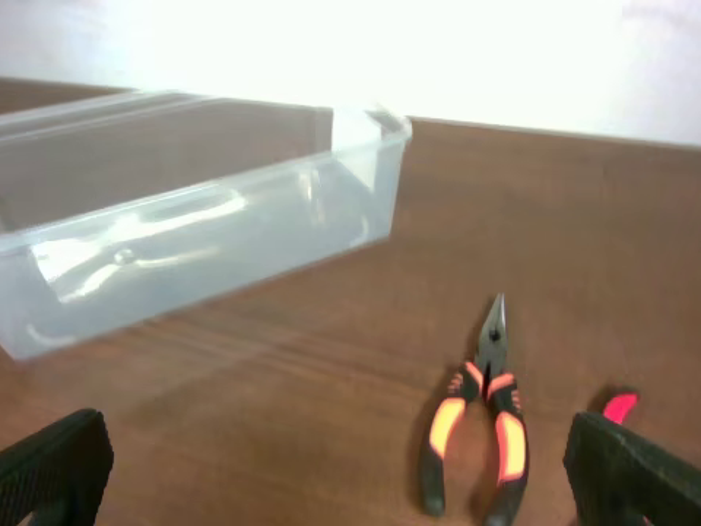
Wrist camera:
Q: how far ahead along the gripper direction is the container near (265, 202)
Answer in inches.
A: That'd be 9.3in.
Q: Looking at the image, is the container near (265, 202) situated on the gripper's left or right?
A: The container near (265, 202)? left.
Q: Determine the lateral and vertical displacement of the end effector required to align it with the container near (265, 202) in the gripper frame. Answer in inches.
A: Go 2.0in left and 1.0in down.
